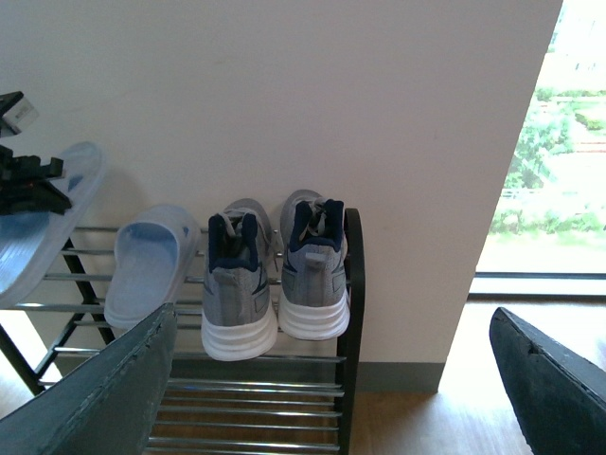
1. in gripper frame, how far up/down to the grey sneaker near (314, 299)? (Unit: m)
The TCP, moving up or down in the end effector's frame to center on the grey sneaker near (314, 299), needs to go 0.195 m down.
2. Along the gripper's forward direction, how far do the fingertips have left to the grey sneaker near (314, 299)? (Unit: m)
The axial distance from the jaws to the grey sneaker near (314, 299) is 0.238 m.
